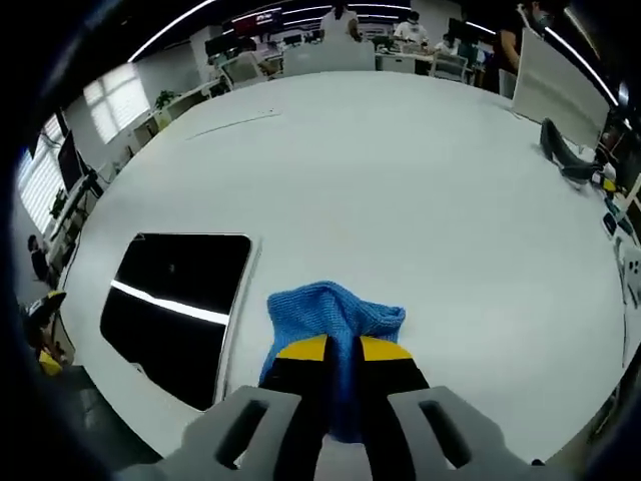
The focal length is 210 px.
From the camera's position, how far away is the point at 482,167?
227 millimetres

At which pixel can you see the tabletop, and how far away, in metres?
[421, 190], 0.202 metres

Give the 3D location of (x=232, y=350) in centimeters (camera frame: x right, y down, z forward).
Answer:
(-7.0, 7.5, 12.3)

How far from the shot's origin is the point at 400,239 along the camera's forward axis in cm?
16.9

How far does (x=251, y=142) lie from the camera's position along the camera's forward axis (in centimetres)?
30.9

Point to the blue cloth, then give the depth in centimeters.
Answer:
(336, 311), 11.3 centimeters

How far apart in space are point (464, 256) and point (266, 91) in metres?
0.763

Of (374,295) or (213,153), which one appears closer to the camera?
(374,295)

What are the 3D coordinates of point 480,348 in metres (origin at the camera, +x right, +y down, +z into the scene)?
(0.105, 0.075, 0.109)

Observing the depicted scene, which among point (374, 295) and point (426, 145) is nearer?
point (374, 295)

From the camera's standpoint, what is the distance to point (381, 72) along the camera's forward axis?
0.664 metres

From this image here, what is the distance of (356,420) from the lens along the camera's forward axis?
7.6 cm

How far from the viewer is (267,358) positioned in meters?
0.118

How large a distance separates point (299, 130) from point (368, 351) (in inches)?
13.18

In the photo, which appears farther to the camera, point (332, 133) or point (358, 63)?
point (358, 63)

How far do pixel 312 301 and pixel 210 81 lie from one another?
4079mm

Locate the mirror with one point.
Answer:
[175,301]

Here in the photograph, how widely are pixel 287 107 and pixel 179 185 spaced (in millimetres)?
299

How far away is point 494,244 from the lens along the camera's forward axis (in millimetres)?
157

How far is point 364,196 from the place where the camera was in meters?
0.202
